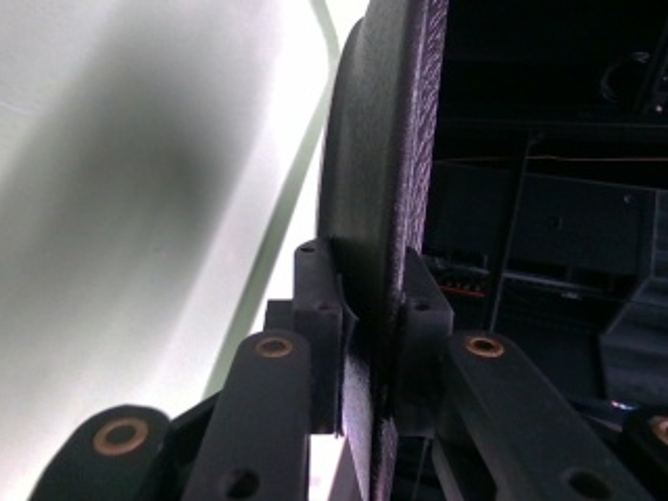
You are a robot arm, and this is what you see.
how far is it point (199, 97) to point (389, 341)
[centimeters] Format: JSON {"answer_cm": 19.6}
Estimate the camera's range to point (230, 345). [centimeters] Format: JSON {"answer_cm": 28.2}
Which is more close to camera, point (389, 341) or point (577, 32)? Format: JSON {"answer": "point (389, 341)"}
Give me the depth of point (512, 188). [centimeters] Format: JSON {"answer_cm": 142.3}
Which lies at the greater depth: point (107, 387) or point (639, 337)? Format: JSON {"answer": "point (639, 337)"}
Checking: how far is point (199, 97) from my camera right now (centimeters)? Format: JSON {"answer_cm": 23.2}
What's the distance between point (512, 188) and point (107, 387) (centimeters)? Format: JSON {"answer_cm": 140.5}
